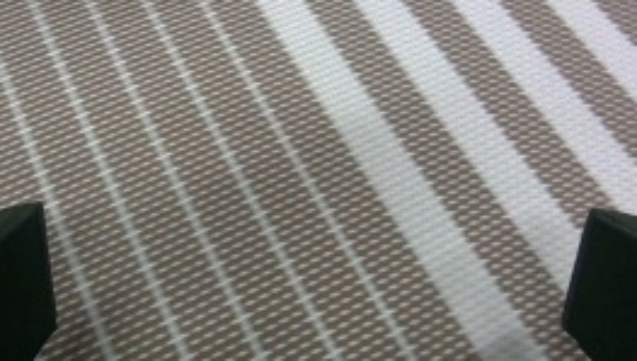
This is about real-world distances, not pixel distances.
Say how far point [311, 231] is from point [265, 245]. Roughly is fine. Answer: approx 1 cm
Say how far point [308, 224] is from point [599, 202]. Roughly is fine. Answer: approx 6 cm
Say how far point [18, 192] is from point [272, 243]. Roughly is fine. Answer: approx 5 cm
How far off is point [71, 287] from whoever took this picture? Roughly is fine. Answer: About 10 cm.
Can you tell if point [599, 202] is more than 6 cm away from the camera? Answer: Yep
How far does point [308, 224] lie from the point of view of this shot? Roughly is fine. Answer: Approximately 11 cm.
